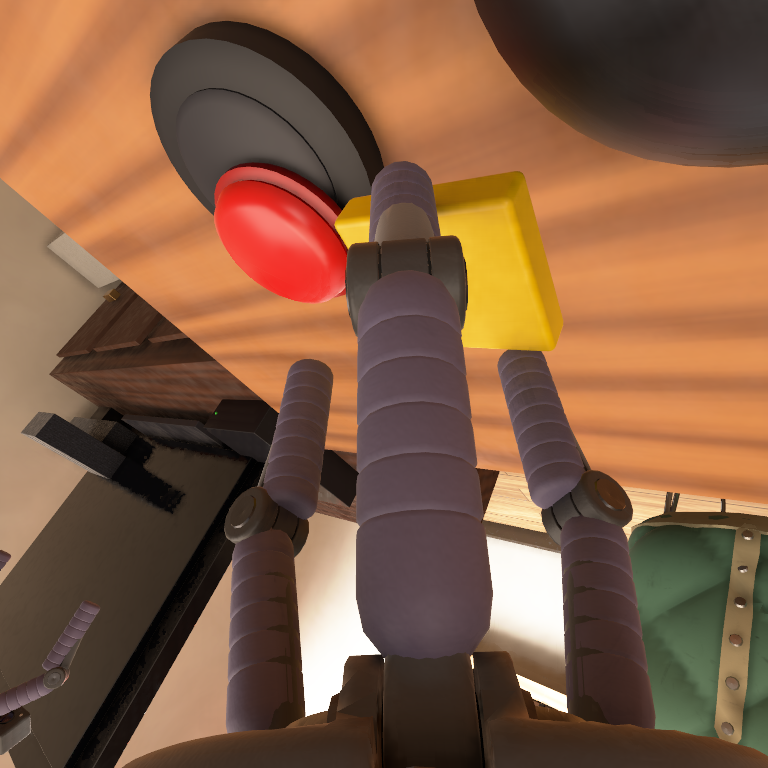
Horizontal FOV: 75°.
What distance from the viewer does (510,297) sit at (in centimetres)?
12.7

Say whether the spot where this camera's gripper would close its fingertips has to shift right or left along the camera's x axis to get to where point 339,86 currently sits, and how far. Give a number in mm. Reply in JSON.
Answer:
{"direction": "left", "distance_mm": 25}

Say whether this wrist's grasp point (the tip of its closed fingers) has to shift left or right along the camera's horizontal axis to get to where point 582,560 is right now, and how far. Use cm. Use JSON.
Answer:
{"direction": "right", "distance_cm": 3.3}

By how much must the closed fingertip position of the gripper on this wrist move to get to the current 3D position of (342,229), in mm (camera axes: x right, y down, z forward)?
(-18, -30, 0)

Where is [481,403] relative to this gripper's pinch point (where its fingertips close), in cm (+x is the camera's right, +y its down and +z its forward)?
(6.2, 2.5, 22.3)

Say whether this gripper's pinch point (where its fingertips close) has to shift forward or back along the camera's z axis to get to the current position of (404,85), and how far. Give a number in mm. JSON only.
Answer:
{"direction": "forward", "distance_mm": 54}

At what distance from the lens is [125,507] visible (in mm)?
1370

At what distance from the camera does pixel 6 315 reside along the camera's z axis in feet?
5.863

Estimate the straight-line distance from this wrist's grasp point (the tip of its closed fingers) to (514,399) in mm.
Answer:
31

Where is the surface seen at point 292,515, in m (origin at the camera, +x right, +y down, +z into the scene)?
(-0.022, 0.032, 0.121)

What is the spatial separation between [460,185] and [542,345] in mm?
48

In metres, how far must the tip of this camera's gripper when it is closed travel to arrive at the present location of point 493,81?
0.105

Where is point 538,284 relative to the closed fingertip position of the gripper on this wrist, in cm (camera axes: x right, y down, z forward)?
(3.0, -1.3, -1.0)

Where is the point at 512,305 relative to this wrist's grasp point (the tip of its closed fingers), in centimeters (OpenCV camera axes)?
(2.6, -0.9, -0.3)

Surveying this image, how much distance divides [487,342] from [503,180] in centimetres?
4.9

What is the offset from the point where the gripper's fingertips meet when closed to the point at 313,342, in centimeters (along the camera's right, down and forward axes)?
(-6.2, -2.1, 25.4)

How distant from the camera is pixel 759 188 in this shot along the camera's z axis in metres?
0.164

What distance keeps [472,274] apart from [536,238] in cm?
1.7

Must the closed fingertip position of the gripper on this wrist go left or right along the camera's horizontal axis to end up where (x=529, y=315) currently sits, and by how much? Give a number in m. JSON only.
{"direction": "right", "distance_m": 0.030}

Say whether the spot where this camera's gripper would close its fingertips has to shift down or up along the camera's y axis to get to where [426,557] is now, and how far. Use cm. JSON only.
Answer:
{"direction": "down", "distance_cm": 2.7}
